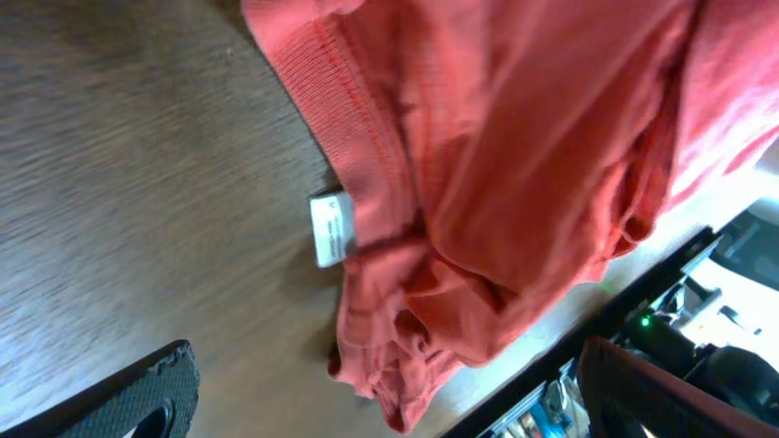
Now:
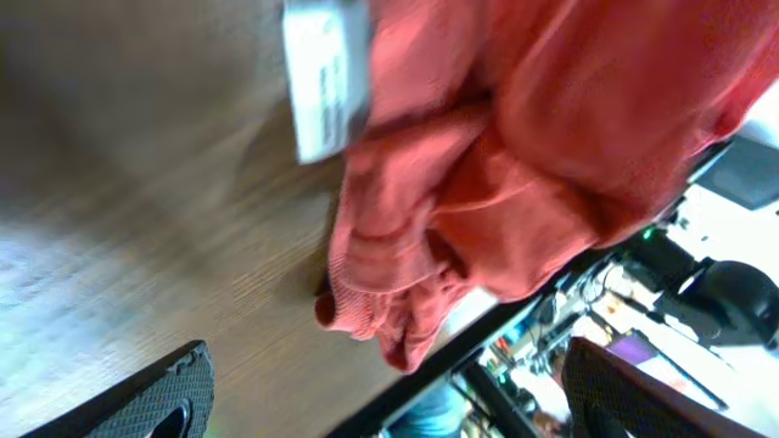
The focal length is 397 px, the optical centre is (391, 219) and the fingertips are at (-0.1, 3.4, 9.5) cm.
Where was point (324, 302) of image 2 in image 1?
[334, 361]
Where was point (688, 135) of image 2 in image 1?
[551, 250]
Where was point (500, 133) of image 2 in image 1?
[436, 250]
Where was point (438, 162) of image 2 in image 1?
[400, 266]
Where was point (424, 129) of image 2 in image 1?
[389, 248]
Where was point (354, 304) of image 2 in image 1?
[354, 361]
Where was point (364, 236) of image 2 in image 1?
[353, 311]
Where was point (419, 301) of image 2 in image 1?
[404, 364]
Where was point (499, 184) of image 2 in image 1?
[441, 279]
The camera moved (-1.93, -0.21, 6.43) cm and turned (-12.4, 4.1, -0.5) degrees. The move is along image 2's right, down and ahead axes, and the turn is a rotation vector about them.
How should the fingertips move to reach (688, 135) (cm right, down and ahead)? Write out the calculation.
Match in image 1: (551, 250)
Lens distortion: small
With the camera's turn undone = (551, 250) rotated by (12.4, -4.1, 0.5) degrees = (520, 165)
Parallax in x = 520 - 688 = -168 px
Pixels from centre = 520 - 391 = 129 px
Depth = (focal length × move right - pixels from centre × move ahead) / parallax = (397 × (-1.93) - 129 × 6.43) / (-168) = (-766.21 - 829.47) / (-168) = -1595.68 / (-168) = 9.5 cm
Right of the camera = (x - centre x) × depth / focal length = (688 - 391) × 9.5 / 397 = 7.1 cm
Down from the camera = (y - centre y) × depth / focal length = (135 - 219) × 9.5 / 397 = -2.0 cm
From the fingertips = (right, down, depth) - fingertips = (7.1, -2.0, 9.5) - (-0.1, 3.4, 9.5) = (7.2, -5.4, 0.0) cm
If I closed now, would that point be between the fingertips? no
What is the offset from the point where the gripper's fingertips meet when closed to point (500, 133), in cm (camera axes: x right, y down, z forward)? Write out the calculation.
Match in image 1: (436, 250)
Lens distortion: small
With the camera's turn undone = (436, 250) rotated by (12.4, -4.1, 0.5) degrees = (408, 164)
Parallax in x = 408 - 500 = -92 px
Pixels from centre = 408 - 391 = 17 px
Depth = (focal length × move right - pixels from centre × move ahead) / parallax = (397 × (-1.93) - 17 × 6.43) / (-92) = (-766.21 - 109.31) / (-92) = -875.52 / (-92) = 9.5 cm
Right of the camera = (x - centre x) × depth / focal length = (500 - 391) × 9.5 / 397 = 2.6 cm
Down from the camera = (y - centre y) × depth / focal length = (133 - 219) × 9.5 / 397 = -2.1 cm
From the fingertips = (right, down, depth) - fingertips = (2.6, -2.1, 9.5) - (-0.1, 3.4, 9.5) = (2.7, -5.5, 0.0) cm
If I closed now, would that point be between the fingertips? no
